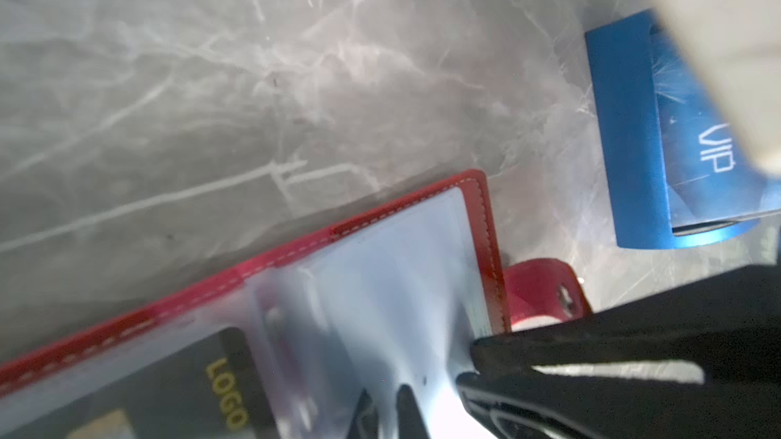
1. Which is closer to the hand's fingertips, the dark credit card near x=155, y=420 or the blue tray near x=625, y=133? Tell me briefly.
Looks like the dark credit card.
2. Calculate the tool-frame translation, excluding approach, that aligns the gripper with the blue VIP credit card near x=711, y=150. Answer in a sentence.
Move 5.5 inches right and 1.5 inches up to align with the blue VIP credit card near x=711, y=150.
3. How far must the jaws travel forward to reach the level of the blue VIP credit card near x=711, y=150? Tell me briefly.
Still 3.4 inches.
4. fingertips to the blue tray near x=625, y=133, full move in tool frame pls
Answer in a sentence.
The gripper should go 4.2 inches right, 1.6 inches up and 3.8 inches forward.
